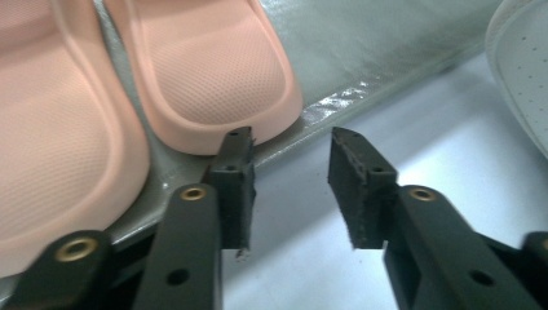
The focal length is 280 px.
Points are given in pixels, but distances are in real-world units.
Q: Determine the distance from pixel (92, 40) to pixel (76, 191).
A: 10.1 cm.
Q: Pixel (92, 40) nearer to the lens than pixel (225, 149)?
A: No.
Q: Please determine how far apart pixel (197, 70) and pixel (65, 242) are.
A: 10.8 cm.
Q: How much farther off is pixel (197, 70) than pixel (76, 191)?
A: 3.5 cm.
